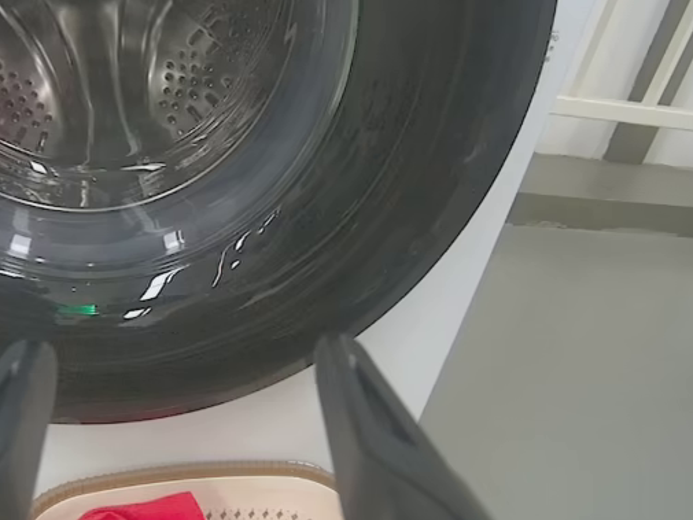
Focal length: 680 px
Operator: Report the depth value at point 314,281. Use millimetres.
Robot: 430 mm
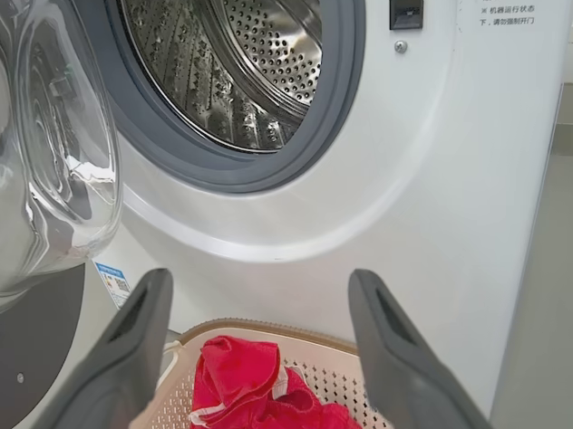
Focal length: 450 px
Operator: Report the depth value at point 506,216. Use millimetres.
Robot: 341 mm
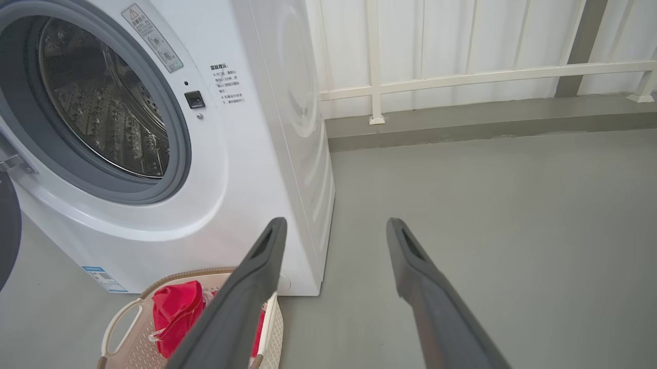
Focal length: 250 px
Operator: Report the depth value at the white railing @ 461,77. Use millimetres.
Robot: 1101 mm
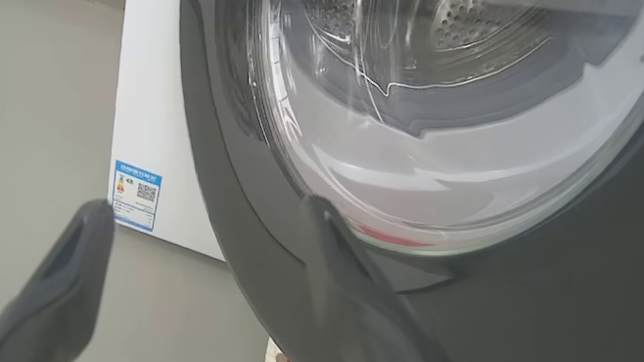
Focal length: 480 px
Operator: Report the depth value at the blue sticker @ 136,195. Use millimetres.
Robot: 636 mm
